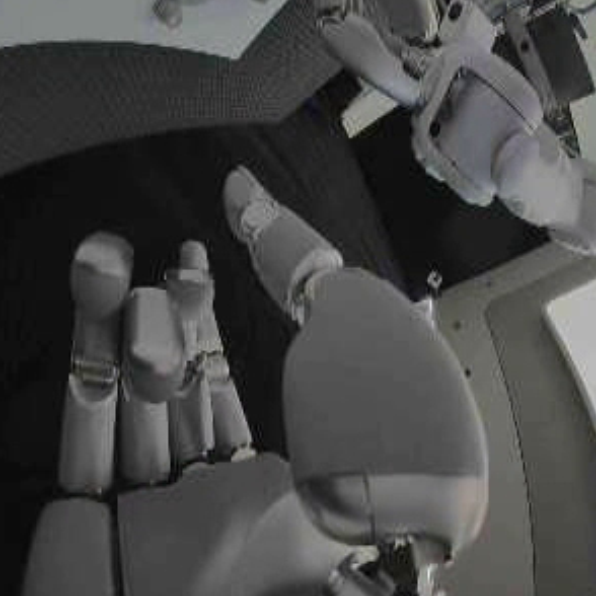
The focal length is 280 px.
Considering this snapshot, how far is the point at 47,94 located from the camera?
0.136 m

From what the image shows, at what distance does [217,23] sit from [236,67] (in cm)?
11.4

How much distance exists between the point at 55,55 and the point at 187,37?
134mm

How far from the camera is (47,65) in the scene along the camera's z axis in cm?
11.7

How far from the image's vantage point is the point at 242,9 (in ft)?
0.739

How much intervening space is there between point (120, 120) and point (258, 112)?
370 millimetres

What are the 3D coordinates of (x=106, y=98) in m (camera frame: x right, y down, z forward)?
(-0.186, -0.164, 0.201)

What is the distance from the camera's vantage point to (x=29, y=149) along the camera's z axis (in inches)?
6.28

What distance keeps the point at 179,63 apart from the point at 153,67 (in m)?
0.036

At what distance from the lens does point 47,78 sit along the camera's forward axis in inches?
4.92

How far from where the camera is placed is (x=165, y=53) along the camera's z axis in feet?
0.695

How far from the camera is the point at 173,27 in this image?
0.163 metres

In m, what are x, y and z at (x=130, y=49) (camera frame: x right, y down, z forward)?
(-0.141, -0.180, 0.174)

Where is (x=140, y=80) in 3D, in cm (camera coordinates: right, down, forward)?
(-15.7, -18.5, 21.9)

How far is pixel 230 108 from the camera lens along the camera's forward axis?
0.444 m

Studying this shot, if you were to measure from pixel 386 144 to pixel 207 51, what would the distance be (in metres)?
2.859

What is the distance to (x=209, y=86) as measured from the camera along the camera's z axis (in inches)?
12.94

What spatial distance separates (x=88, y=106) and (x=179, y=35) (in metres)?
0.106
